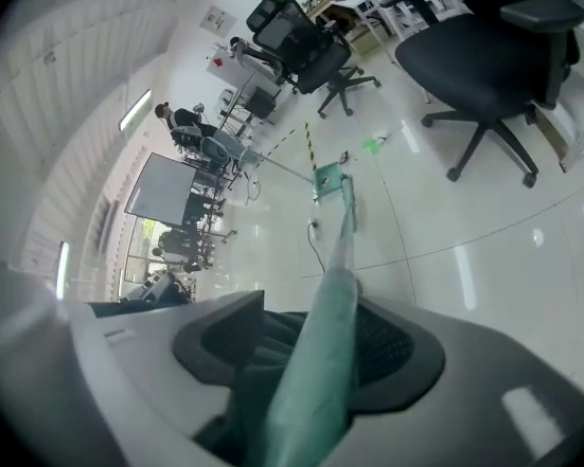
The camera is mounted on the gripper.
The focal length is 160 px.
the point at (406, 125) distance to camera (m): 0.8
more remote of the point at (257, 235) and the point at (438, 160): point at (257, 235)
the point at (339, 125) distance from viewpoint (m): 1.2
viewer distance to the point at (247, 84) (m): 2.5
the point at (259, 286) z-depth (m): 1.8
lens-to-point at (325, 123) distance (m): 1.4
